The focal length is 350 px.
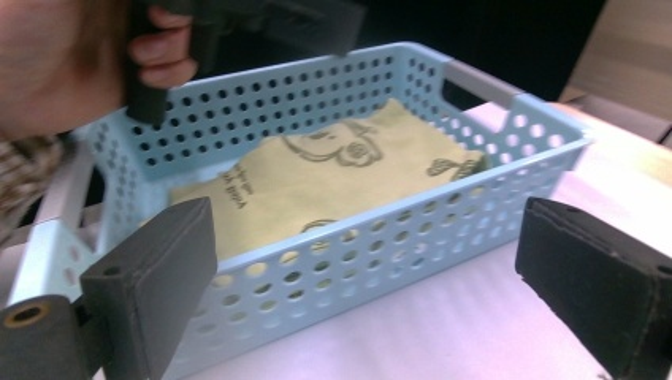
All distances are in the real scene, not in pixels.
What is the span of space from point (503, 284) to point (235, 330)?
0.537 feet

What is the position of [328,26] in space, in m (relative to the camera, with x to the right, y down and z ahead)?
(-0.003, -0.070, 0.147)

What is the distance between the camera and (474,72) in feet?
0.900

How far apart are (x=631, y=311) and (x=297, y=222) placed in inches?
6.68

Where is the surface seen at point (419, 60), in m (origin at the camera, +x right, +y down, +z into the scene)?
(0.080, -0.121, 0.326)

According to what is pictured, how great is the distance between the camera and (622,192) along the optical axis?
27.4 cm

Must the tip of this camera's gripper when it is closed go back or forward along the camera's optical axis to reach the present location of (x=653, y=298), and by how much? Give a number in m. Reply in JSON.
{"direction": "back", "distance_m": 0.054}

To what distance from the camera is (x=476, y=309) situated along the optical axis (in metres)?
0.206

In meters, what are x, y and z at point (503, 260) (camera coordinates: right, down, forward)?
(0.113, 0.048, 0.231)

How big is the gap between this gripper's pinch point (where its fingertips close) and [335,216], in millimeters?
102

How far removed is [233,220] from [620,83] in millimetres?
1468

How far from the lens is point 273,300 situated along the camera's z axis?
169 millimetres

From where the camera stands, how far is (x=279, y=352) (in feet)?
0.631

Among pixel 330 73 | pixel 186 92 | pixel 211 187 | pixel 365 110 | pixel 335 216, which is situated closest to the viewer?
pixel 335 216

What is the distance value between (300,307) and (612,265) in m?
0.146

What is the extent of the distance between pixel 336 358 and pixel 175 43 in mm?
187

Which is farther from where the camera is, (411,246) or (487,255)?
(487,255)

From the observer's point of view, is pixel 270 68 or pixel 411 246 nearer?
pixel 411 246

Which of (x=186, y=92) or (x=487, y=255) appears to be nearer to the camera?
(x=487, y=255)

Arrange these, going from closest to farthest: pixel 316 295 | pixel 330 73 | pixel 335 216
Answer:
pixel 316 295 → pixel 335 216 → pixel 330 73

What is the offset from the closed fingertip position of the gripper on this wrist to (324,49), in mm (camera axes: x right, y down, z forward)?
(-14, -68, 40)

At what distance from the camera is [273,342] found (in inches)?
7.72

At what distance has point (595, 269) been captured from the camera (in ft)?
0.229

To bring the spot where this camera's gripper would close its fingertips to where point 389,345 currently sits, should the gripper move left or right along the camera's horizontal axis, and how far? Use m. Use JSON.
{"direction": "right", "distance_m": 0.021}

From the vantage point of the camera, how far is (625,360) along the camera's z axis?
64 mm

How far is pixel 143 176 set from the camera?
0.308 metres

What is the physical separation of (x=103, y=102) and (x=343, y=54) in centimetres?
14.1
